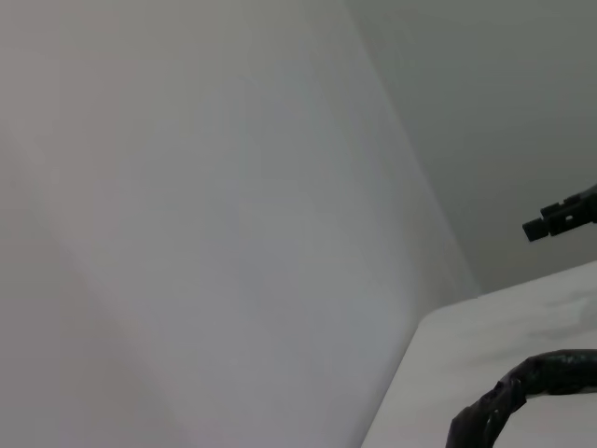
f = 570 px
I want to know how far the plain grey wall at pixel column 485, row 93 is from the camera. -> Approx. 85.1 cm.
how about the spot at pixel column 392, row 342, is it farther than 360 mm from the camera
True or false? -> True.
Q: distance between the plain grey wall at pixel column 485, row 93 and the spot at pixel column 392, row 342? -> Approx. 40.0 cm.
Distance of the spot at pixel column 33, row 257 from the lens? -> Approx. 33.9 cm.
